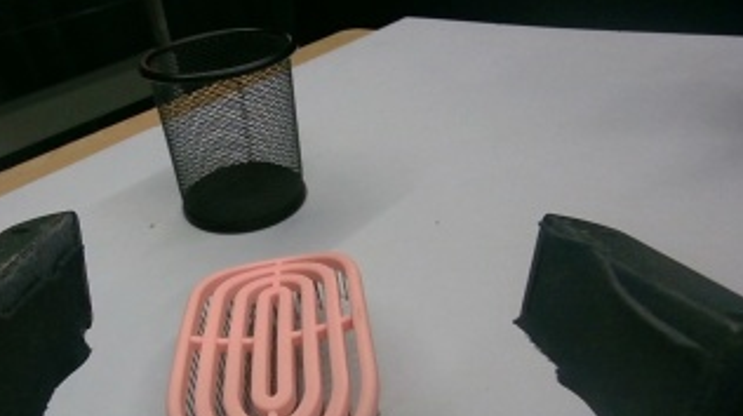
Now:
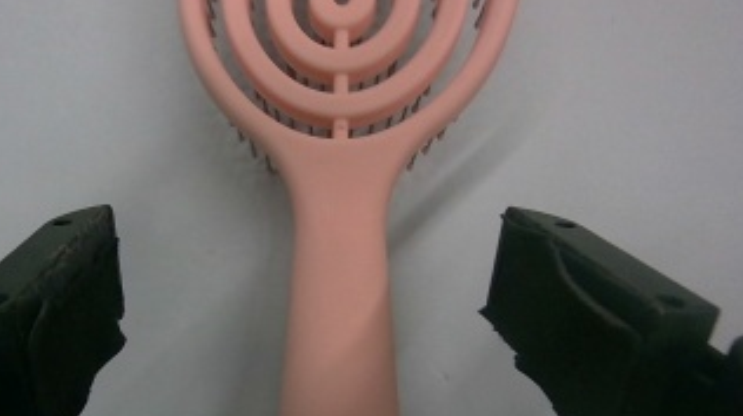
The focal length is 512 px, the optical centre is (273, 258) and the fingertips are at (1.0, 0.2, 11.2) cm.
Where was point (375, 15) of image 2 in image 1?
[293, 399]
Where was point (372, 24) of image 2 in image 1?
[292, 406]
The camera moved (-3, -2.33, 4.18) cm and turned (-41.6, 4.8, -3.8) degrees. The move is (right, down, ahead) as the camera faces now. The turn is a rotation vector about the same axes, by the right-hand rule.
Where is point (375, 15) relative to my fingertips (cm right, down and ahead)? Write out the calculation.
In image 1: (293, 399)
Lens distortion: small
Without the rotation = (293, 399) rotated by (41.6, -4.8, 3.8) degrees = (251, 6)
Parallax in x = 251 - 375 = -124 px
Pixels from centre = 251 - 273 = -22 px
Depth = (focal length * move right - pixels from centre * move ahead) / parallax = (512 * (-3) - (-22) * 4.18) / (-124) = (-1536 - (-91.96)) / (-124) = -1444.04 / (-124) = 11.6 cm
Right of the camera = (x - centre x) * depth / focal length = (375 - 273) * 11.6 / 512 = 2.3 cm
Down from the camera = (y - centre y) * depth / focal length = (15 - 258) * 11.6 / 512 = -5.5 cm
Offset = (right, down, depth) - fingertips = (2.3, -5.5, 11.6) - (1.0, 0.2, 11.2) = (1.3, -5.7, 0.4) cm
Would closing now pinch that exact spot? no
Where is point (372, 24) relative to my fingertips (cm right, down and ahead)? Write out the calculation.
In image 1: (292, 406)
Lens distortion: small
Without the rotation = (292, 406) rotated by (41.6, -4.8, 3.8) degrees = (250, 13)
Parallax in x = 250 - 372 = -122 px
Pixels from centre = 250 - 273 = -23 px
Depth = (focal length * move right - pixels from centre * move ahead) / parallax = (512 * (-3) - (-23) * 4.18) / (-122) = (-1536 - (-96.14)) / (-122) = -1439.86 / (-122) = 11.8 cm
Right of the camera = (x - centre x) * depth / focal length = (372 - 273) * 11.8 / 512 = 2.3 cm
Down from the camera = (y - centre y) * depth / focal length = (24 - 258) * 11.8 / 512 = -5.4 cm
Offset = (right, down, depth) - fingertips = (2.3, -5.4, 11.8) - (1.0, 0.2, 11.2) = (1.3, -5.6, 0.6) cm
Would closing now pinch that exact spot? no
